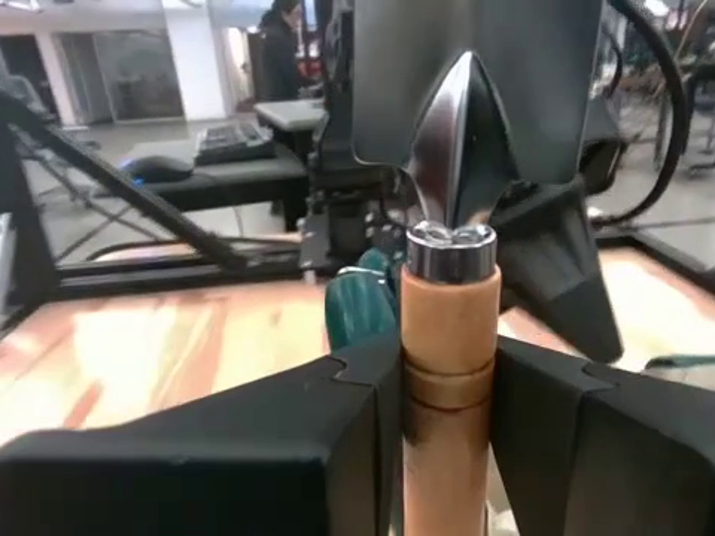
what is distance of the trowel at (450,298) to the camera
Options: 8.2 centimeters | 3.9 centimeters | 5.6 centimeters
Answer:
8.2 centimeters
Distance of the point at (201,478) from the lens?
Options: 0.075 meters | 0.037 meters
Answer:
0.037 meters
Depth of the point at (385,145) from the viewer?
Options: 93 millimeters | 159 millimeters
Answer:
93 millimeters
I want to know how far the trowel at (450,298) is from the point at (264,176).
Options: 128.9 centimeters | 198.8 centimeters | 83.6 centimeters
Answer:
83.6 centimeters
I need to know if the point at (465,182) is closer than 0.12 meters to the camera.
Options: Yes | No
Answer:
Yes
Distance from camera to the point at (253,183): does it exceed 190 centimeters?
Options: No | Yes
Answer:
No
